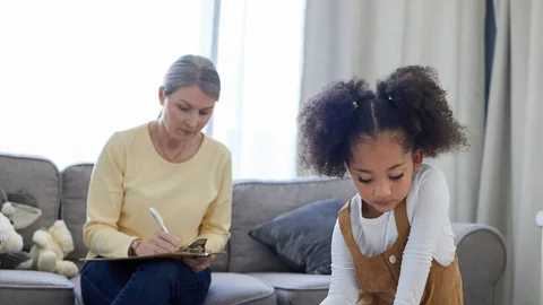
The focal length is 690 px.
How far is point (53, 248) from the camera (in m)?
2.264
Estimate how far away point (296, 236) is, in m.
2.609
